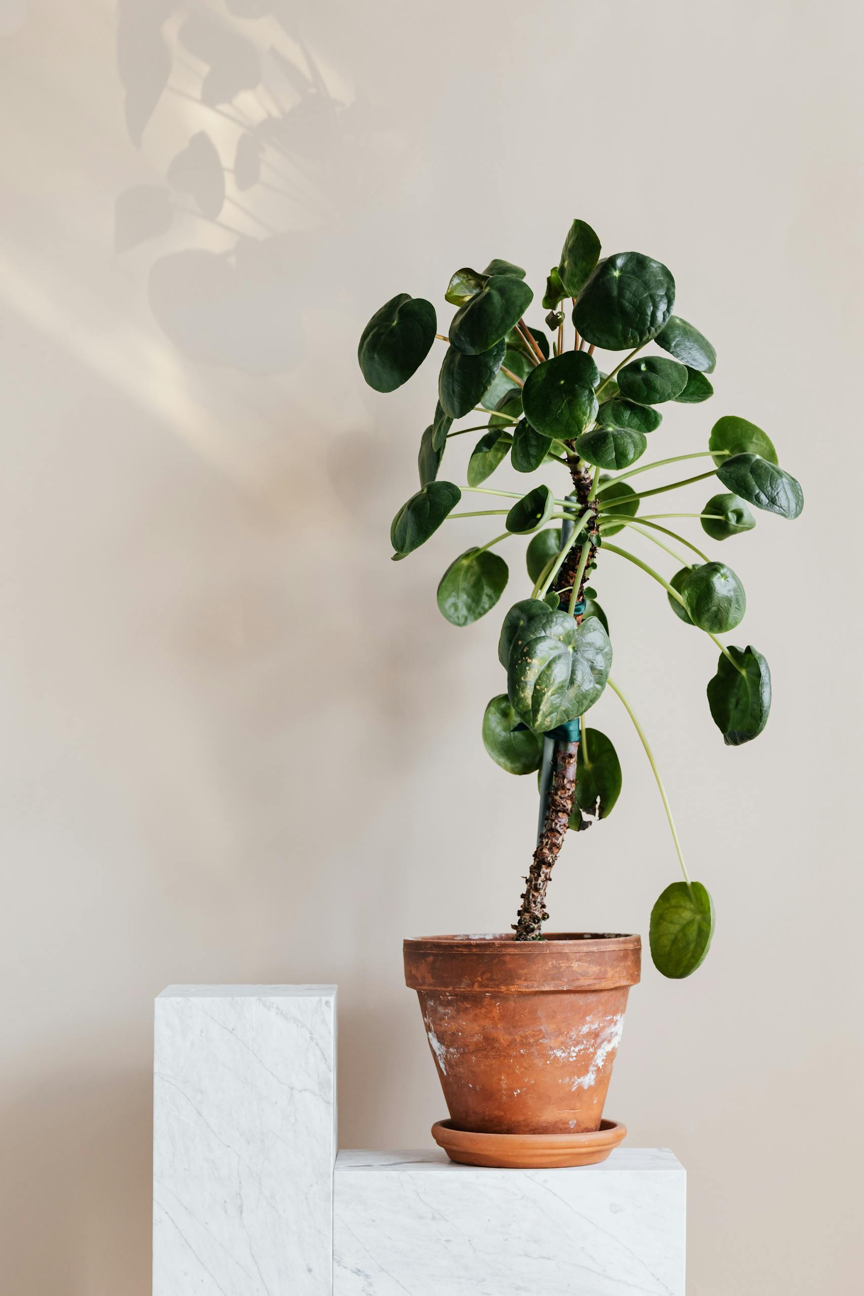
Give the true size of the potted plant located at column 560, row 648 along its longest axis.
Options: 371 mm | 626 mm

626 mm

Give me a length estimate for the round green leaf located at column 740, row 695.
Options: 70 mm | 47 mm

70 mm

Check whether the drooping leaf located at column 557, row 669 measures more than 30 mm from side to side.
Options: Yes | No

Yes

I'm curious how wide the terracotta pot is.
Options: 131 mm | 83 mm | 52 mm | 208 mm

131 mm

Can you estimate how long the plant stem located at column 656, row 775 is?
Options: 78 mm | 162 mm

162 mm

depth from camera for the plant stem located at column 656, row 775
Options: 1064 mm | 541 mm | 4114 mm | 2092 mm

1064 mm

